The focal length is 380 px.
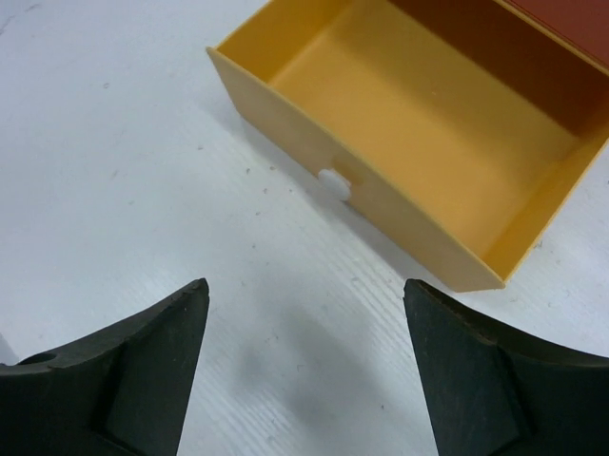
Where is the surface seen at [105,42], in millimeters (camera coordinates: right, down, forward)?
(-148, -137, 269)

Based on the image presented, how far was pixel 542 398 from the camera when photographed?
62mm

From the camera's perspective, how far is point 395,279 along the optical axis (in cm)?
22.0

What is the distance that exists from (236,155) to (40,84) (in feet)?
0.504

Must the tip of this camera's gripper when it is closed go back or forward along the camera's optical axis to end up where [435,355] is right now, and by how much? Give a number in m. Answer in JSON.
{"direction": "back", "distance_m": 0.035}

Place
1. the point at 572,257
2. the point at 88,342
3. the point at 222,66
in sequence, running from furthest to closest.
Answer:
the point at 572,257, the point at 222,66, the point at 88,342

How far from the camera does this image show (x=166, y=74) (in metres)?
0.261

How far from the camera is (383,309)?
0.709ft

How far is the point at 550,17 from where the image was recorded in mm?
175

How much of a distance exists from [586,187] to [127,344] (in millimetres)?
266

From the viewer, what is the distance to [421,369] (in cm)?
12.9

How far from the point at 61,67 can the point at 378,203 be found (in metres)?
0.246

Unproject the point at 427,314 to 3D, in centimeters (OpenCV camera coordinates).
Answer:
(3.8, 2.7, 12.0)

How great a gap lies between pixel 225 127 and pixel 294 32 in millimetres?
76

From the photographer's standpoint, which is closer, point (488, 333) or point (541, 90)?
point (488, 333)

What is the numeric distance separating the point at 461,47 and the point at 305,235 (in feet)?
0.565

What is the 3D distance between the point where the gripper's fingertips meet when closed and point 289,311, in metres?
0.073

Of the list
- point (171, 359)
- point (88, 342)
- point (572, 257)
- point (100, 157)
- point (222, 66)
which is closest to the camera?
point (88, 342)

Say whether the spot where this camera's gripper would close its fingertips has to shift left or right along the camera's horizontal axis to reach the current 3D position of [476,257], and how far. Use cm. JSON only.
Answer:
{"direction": "right", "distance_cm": 7.4}

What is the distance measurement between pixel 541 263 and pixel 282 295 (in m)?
0.155

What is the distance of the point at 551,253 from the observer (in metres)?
0.222

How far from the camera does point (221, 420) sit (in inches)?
7.98

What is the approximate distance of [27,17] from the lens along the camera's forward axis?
276 millimetres

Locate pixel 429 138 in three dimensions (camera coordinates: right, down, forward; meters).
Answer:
(0.079, -0.060, 0.244)

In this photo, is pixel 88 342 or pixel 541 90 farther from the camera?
pixel 541 90

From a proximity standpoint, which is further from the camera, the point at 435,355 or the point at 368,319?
the point at 368,319

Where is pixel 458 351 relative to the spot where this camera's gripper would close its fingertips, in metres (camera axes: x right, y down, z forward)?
(0.041, 0.008, -0.052)
